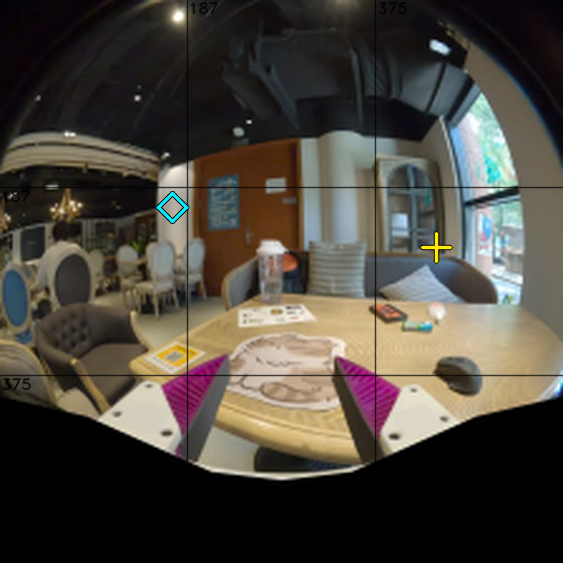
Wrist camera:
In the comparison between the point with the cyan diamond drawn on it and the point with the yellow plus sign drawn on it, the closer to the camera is the point with the yellow plus sign drawn on it.
